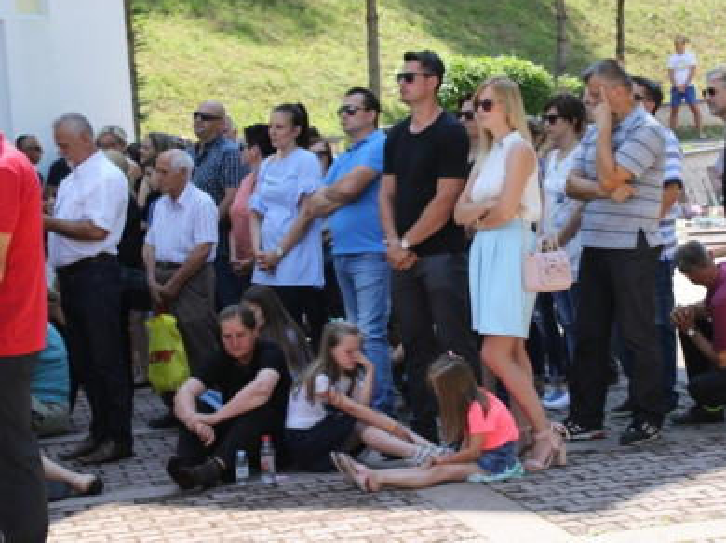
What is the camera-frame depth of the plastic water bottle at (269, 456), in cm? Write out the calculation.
Opposite edges: (266, 435), (269, 484)
Actual size parallel to the image plane: about 26.2 cm
Size in pixels = sqrt((269 - 266)^2 + (484 - 435)^2) = 49 px
Focal length: about 1330 px
Distance = focal length * actual size / size in pixels = 1330 * 26.2 / 49 = 711.1 cm
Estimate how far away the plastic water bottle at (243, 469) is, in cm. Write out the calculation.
Opposite edges: (242, 449), (242, 484)
Actual size parallel to the image plane: about 18.5 cm
Size in pixels = 484 - 449 = 35 px
Distance = focal length * actual size / size in pixels = 1330 * 18.5 / 35 = 703.0 cm
